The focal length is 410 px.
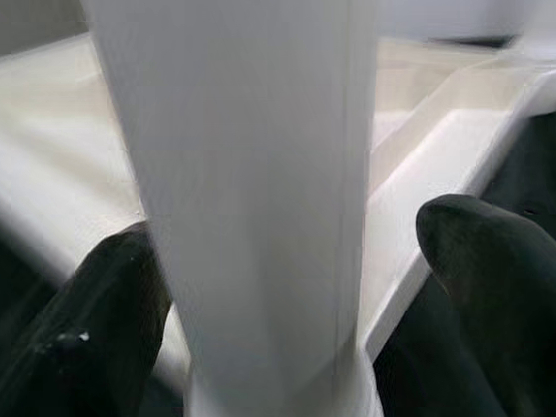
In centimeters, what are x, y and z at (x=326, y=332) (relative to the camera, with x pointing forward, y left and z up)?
(7.4, -0.9, -2.2)

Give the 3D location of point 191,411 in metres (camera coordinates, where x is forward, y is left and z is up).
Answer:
(0.088, 0.019, -0.043)

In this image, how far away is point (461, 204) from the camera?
0.301ft

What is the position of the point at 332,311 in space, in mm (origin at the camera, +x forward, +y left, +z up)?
(71, -9, -18)

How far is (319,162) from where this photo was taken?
6.2 cm

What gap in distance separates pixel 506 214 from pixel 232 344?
2.41 inches

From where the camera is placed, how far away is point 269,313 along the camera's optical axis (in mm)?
69

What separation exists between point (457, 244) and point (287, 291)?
0.117ft

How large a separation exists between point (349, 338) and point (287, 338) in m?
0.021

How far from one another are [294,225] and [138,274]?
30 mm

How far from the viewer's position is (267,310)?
0.228 ft

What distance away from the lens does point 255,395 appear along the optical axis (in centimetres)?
8.6

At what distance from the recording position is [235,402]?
90 mm

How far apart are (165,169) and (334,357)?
0.052 metres

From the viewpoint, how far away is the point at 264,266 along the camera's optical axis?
0.224 ft

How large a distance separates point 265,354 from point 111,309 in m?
0.028

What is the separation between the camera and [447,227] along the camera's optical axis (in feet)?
0.274

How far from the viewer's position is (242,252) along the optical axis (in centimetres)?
7.1
